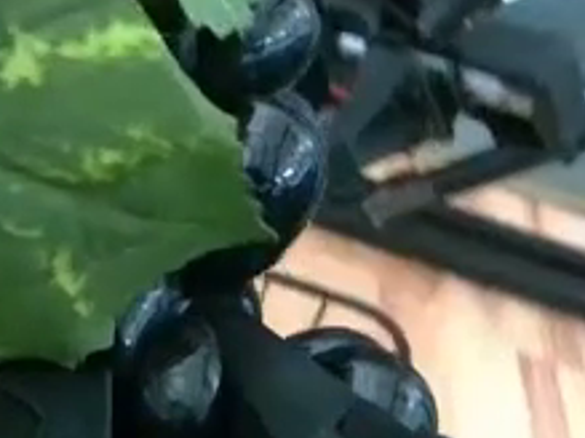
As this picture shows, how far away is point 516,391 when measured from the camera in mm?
574

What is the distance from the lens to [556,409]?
1.873 feet

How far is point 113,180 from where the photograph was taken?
8.4 centimetres

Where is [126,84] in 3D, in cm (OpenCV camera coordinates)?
(-1.6, -1.3, 8.2)

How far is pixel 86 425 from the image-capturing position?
67 mm

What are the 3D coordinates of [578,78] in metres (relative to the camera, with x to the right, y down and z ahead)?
(0.107, -0.055, 0.369)

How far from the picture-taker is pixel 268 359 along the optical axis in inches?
3.26

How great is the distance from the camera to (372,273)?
632 millimetres

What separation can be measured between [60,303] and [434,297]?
0.565 metres

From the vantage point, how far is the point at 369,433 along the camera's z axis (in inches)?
2.76

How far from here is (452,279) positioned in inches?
26.11

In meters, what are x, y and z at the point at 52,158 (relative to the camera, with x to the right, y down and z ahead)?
(-0.023, -0.006, 0.082)

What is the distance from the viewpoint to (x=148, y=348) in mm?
85
